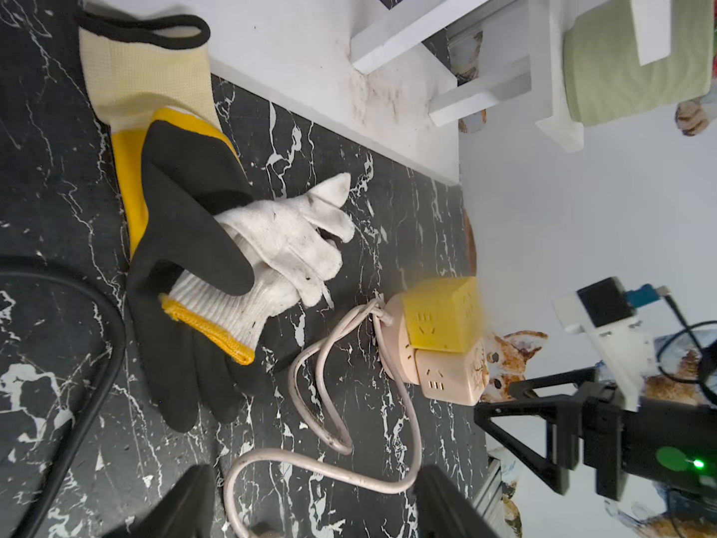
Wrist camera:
What's the left-right separation from the fingertips to the gloves located at (264, 248)? Answer in a sentence.
For the fingers to line up with the gloves located at (264, 248), the hand should shift 4cm left.
how far in front of the tool tip is the gloves located at (264, 248), along the approach
Answer in a sentence.
Depth-wise, along the approach, the gloves located at (264, 248) lies in front of the fingers by 17cm.
